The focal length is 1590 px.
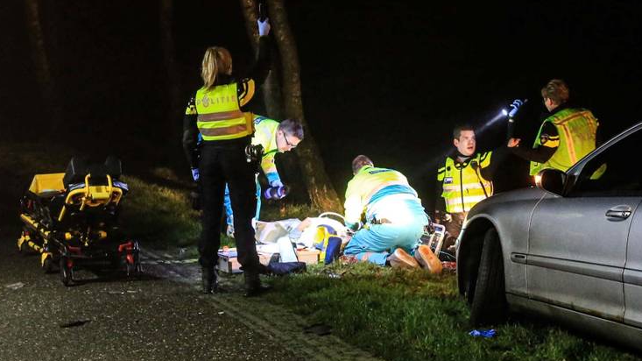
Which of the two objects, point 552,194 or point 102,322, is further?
point 102,322

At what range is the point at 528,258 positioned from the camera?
10.3m

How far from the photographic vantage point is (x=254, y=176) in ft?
47.1

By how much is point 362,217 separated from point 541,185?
716 cm

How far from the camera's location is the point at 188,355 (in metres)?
10.4

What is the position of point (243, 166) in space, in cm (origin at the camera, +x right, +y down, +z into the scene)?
(-68, -13, 1382)

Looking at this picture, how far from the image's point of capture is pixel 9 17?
6791cm

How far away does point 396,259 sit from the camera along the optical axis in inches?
623

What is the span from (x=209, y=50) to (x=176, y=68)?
2889 cm

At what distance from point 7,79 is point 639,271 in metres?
59.6

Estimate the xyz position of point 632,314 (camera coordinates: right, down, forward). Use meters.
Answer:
(1.67, 0.72, 8.50)

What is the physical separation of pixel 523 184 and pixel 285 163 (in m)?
5.34

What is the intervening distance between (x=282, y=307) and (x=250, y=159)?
1.52m

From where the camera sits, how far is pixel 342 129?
50.3m

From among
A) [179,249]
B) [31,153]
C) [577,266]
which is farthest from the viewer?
[31,153]

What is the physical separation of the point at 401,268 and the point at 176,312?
3.41 m

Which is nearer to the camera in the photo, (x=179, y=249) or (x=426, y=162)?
(x=179, y=249)

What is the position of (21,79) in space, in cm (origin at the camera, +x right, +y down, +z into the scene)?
(-1250, -422, 6634)

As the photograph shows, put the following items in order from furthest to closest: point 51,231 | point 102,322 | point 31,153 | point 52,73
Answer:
point 52,73 → point 31,153 → point 51,231 → point 102,322

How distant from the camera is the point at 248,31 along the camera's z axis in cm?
2544

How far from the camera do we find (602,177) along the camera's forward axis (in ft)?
35.5

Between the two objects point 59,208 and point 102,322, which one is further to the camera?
point 59,208

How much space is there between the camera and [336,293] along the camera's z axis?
13242 mm
